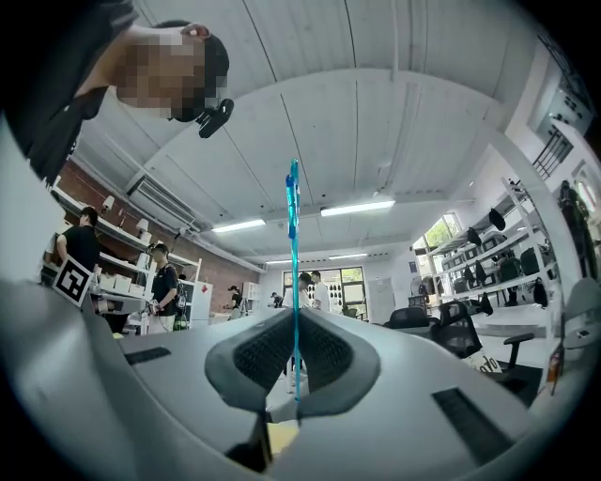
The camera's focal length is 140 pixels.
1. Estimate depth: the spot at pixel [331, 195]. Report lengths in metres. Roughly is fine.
2.4 meters
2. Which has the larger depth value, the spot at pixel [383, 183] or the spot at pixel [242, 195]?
the spot at pixel [242, 195]
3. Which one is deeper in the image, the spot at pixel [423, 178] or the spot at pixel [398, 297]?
the spot at pixel [398, 297]
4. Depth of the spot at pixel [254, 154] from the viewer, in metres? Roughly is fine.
1.7 meters
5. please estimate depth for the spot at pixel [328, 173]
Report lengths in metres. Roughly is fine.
2.0 meters
